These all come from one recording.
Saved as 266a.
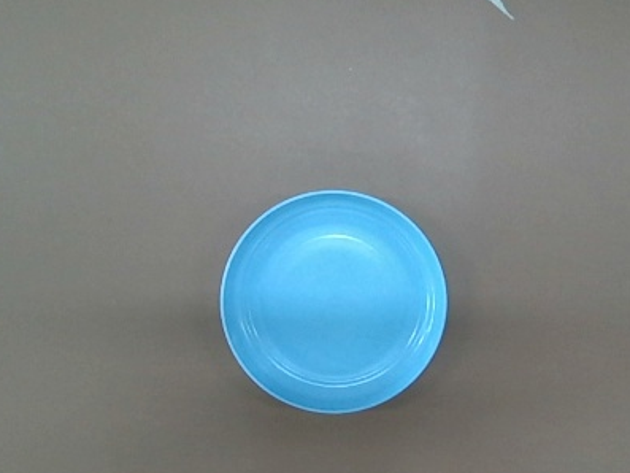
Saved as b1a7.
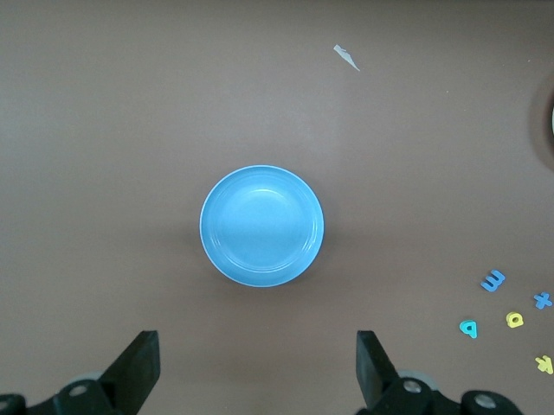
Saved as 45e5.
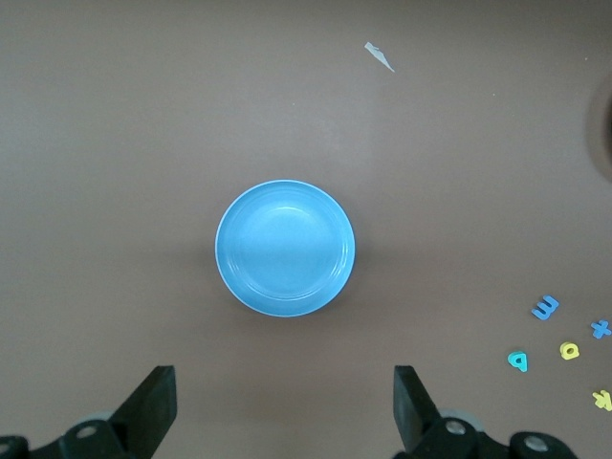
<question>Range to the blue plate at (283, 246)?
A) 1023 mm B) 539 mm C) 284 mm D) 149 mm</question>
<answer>B</answer>
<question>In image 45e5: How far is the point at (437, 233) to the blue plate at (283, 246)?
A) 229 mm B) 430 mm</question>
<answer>A</answer>
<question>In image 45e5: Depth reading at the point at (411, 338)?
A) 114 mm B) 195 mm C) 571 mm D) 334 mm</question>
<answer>C</answer>
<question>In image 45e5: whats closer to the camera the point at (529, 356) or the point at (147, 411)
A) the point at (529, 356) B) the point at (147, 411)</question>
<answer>B</answer>
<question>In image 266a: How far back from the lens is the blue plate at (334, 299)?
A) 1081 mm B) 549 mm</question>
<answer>B</answer>
